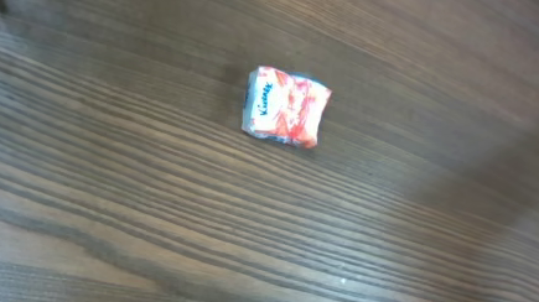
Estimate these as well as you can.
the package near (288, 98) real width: 6.7 centimeters.
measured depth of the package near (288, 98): 33.4 centimeters.
